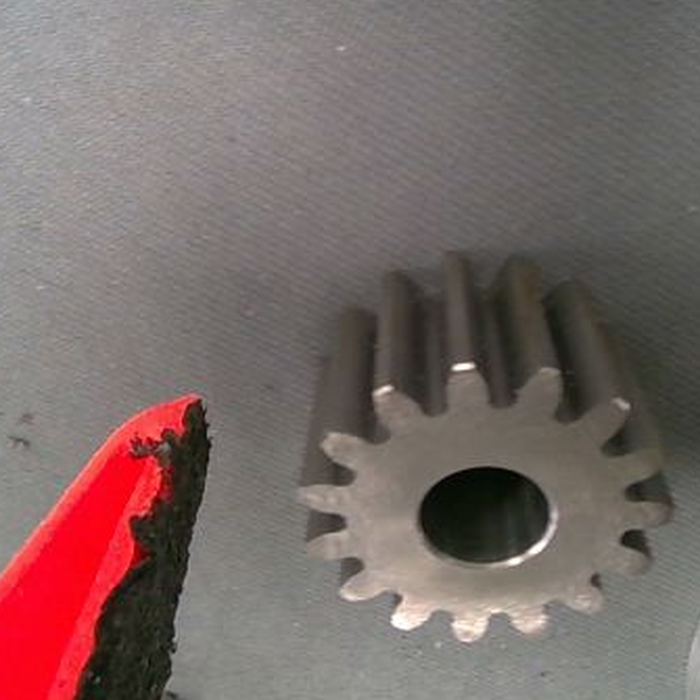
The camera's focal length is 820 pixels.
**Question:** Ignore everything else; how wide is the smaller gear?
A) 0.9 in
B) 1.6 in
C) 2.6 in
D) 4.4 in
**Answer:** B

